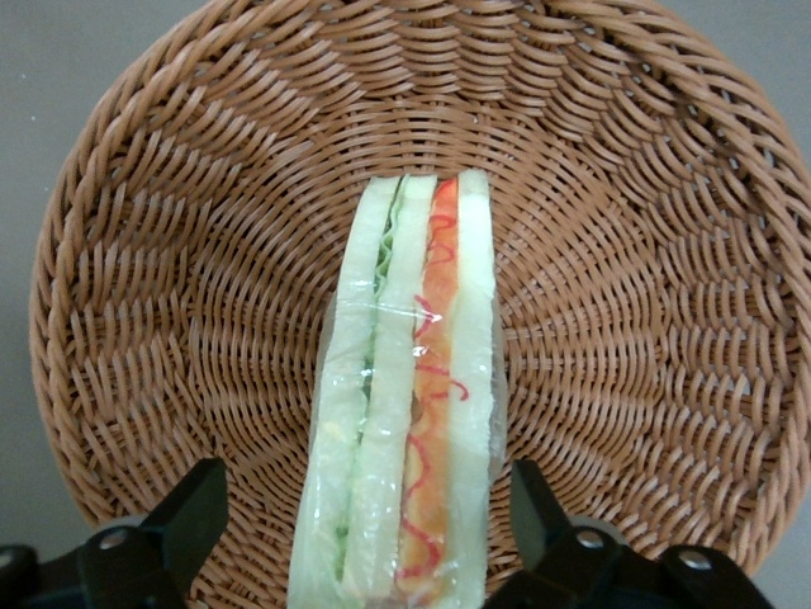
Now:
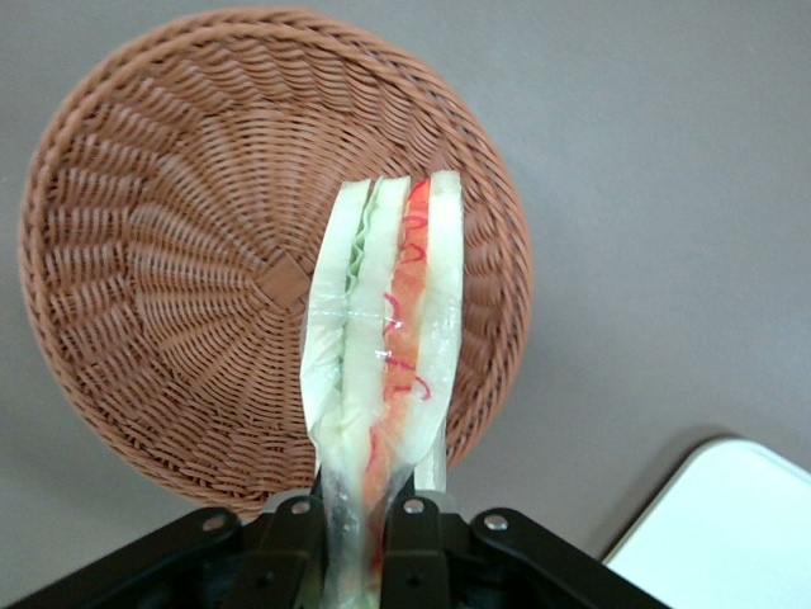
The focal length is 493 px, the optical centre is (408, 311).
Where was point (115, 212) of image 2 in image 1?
[193, 206]
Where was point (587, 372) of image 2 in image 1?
[778, 551]
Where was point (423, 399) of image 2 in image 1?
moved
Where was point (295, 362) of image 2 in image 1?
hidden
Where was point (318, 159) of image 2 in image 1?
[512, 196]
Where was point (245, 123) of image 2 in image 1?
[419, 121]
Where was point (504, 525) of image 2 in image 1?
on the gripper
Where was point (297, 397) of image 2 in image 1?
hidden
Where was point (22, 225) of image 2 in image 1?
[55, 201]
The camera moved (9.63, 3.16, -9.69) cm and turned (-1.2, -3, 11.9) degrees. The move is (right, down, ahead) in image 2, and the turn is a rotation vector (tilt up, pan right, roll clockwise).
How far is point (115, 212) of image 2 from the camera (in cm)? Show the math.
Same point in image 1: (193, 206)
Lens distortion: small
Without the rotation = (193, 206) rotated by (1.2, 3, -11.9) degrees = (205, 241)
Disparity in x = 205 - 115 = 90 px
Pixels from centre = 205 - 408 = -203 px
Depth = (focal length * move right - pixels from centre * move ahead) / disparity = (493 * 9.63 - (-203) * (-9.69)) / 90 = (4747.59 - 1967.07) / 90 = 2780.52 / 90 = 30.9 cm
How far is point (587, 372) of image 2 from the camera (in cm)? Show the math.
Same point in image 1: (778, 551)
Lens distortion: small
Without the rotation = (778, 551) rotated by (1.2, 3, -11.9) degrees = (859, 462)
Disparity in x = 859 - 587 = 272 px
Pixels from centre = 859 - 408 = 451 px
Depth = (focal length * move right - pixels from centre * move ahead) / disparity = (493 * 9.63 - 451 * (-9.69)) / 272 = (4747.59 - (-4370.19)) / 272 = 9117.78 / 272 = 33.5 cm
